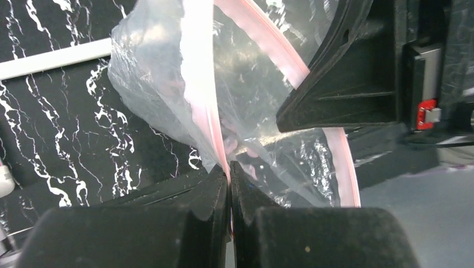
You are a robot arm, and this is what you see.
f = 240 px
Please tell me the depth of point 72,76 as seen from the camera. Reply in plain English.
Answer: Point 72,76 lies at roughly 42.0 centimeters from the camera.
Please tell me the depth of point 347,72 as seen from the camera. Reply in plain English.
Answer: Point 347,72 lies at roughly 15.0 centimeters from the camera.
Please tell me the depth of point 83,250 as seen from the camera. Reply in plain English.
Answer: Point 83,250 lies at roughly 3.0 centimeters from the camera.
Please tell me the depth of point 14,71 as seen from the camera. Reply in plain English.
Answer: Point 14,71 lies at roughly 39.0 centimeters from the camera.
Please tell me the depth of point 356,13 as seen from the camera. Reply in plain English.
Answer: Point 356,13 lies at roughly 12.6 centimeters from the camera.
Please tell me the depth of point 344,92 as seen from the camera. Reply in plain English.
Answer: Point 344,92 lies at roughly 15.7 centimeters from the camera.
